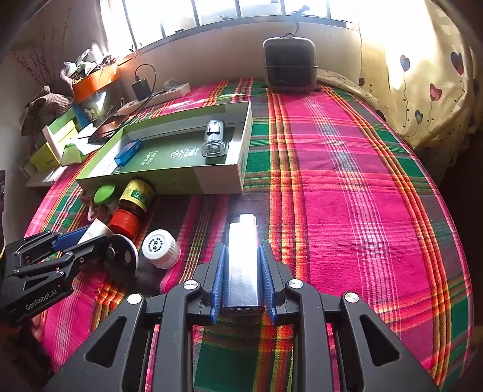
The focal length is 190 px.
**Question:** How far back from the lens is the point at [319, 295], in meters? Roughly is fine.
**Answer:** It's 0.07m away.

**Question:** Okay, how far behind the plaid-clothed table @ [346, 187] does the point at [305, 162] sit, in meters? Roughly is fine.
**Answer:** I'd say 0.03m.

**Question:** how far is it the point at [198, 69] to the plaid-clothed table @ [346, 187]
Answer in meters. Roughly is fine.
**Answer:** They're about 0.61m apart.

**Question:** Camera-to-point at [198, 69] range, in meters? Roughly is fine.
**Answer:** 0.50m, roughly.

**Question:** Which one's nearer, the point at [107, 145] or the point at [211, 190]?
**Answer:** The point at [211, 190] is in front.

**Question:** Find the distance between the point at [121, 75] and the camera. Answer in meters. Roughly is fine.
**Answer:** Its depth is about 0.52m.

**Question:** Let me know the depth of the point at [208, 331]. Answer in meters. Roughly is fine.
**Answer:** Around 0.10m.

